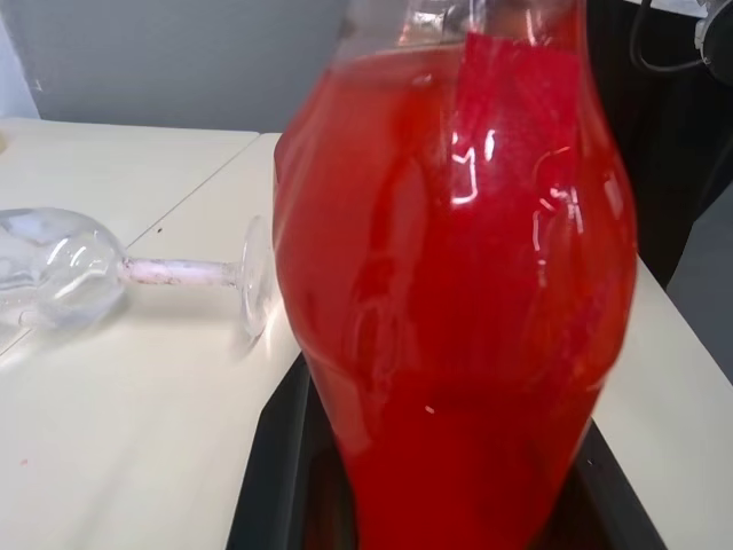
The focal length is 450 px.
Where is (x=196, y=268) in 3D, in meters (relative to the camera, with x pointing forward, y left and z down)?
(0.238, 0.091, -0.004)

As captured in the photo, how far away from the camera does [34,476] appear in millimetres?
187

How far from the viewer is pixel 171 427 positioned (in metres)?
0.209

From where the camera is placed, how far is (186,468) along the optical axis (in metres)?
0.192

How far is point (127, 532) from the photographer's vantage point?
0.556 feet

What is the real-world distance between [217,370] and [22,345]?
114mm

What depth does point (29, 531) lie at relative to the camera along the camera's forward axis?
169 mm

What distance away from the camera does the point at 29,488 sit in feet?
0.599

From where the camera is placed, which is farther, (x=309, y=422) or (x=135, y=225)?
(x=135, y=225)

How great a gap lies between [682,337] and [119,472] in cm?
30.8

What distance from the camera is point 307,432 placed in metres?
0.061

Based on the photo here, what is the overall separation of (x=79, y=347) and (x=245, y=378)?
10.0 cm

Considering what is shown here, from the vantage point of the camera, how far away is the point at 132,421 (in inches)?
8.31

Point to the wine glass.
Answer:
[69,269]

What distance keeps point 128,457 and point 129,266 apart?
0.094 metres

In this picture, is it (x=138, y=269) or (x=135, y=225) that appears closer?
(x=138, y=269)

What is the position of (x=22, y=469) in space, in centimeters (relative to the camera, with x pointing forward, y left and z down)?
(19.0, 14.9, 8.3)

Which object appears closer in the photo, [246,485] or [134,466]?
[246,485]
